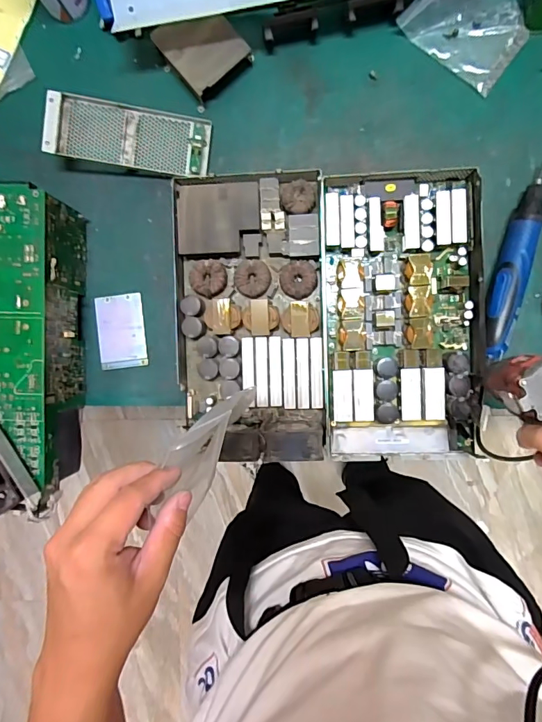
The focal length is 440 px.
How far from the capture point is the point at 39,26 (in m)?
0.651

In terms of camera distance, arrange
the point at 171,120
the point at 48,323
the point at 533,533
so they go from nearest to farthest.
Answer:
1. the point at 48,323
2. the point at 171,120
3. the point at 533,533

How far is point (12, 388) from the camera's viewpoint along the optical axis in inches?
21.76

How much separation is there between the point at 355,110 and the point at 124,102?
0.340 metres

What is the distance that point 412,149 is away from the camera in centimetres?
62.2

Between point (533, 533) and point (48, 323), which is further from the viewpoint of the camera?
point (533, 533)

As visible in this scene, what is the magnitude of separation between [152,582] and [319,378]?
1.206 feet

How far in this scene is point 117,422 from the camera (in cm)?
141.8

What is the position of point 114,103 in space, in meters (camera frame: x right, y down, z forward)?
(-0.222, -0.365, 0.621)

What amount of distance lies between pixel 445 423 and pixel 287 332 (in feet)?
0.862

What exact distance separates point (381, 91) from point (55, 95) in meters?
0.450

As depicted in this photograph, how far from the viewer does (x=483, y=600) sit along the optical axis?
0.439 meters

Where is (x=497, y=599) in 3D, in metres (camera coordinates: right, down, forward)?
(0.228, 0.240, 0.441)

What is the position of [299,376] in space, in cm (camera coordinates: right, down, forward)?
(4.0, 2.2, 60.7)

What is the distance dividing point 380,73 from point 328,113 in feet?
0.291

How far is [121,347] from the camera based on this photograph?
65.2 centimetres

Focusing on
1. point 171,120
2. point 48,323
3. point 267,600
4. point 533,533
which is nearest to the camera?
point 267,600

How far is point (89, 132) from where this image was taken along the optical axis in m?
0.614

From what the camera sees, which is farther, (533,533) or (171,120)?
(533,533)

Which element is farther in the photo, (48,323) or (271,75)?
(271,75)

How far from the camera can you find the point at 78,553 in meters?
0.261

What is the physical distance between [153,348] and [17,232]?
8.98 inches

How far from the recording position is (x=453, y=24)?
604 millimetres
